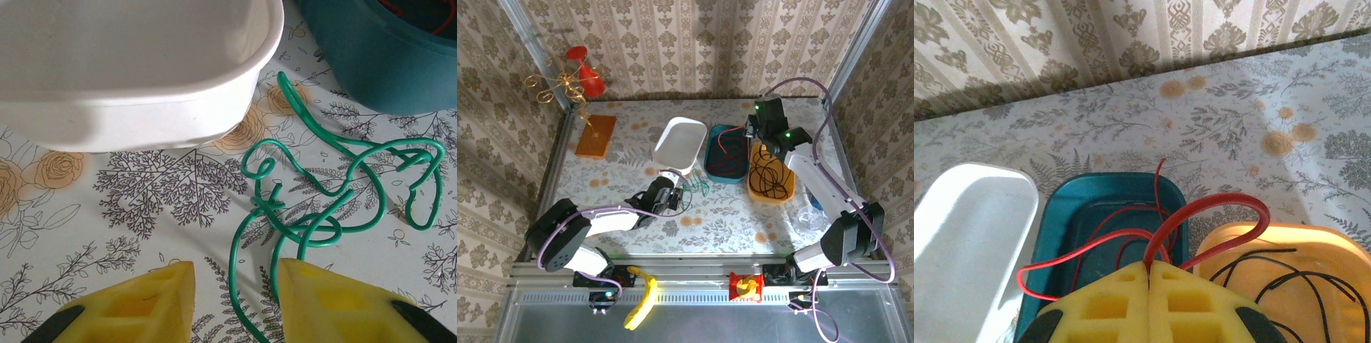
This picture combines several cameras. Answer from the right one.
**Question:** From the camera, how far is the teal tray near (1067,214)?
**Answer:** 355 millimetres

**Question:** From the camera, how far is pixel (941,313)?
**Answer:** 349 millimetres

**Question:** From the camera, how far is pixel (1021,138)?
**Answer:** 457 millimetres

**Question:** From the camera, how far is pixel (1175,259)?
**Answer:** 328 millimetres

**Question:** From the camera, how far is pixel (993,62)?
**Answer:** 442 millimetres

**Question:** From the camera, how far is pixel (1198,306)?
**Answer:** 72 millimetres

